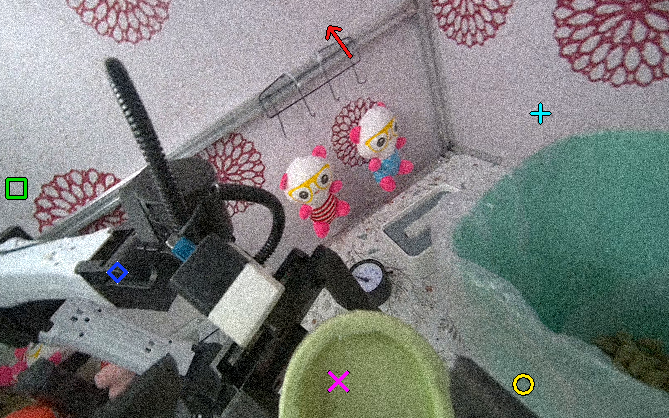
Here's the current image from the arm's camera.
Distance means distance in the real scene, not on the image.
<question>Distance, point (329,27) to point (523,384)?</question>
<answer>about 66.8 centimeters</answer>
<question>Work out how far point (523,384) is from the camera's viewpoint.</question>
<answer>about 21.0 centimeters</answer>
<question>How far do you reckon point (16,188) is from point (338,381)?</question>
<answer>about 73.0 centimeters</answer>
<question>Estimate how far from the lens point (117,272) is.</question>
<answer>about 22.4 centimeters</answer>
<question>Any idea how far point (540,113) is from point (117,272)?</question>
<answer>about 74.3 centimeters</answer>
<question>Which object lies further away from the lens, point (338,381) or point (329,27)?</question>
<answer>point (329,27)</answer>
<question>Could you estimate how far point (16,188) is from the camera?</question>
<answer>about 49.5 centimeters</answer>
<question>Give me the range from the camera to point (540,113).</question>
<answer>about 59.7 centimeters</answer>
